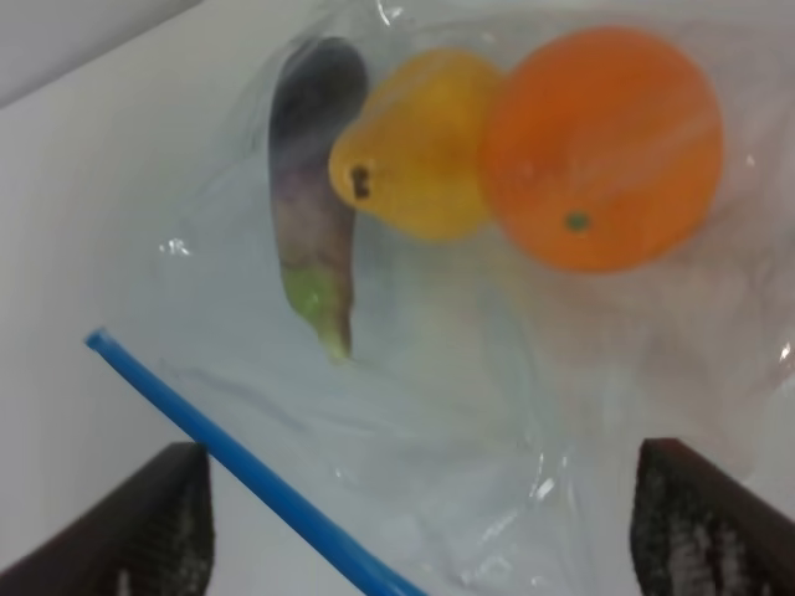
from the fingertips, is the bag near x=410, y=409 under 91 mm away
Reply YES or NO.
NO.
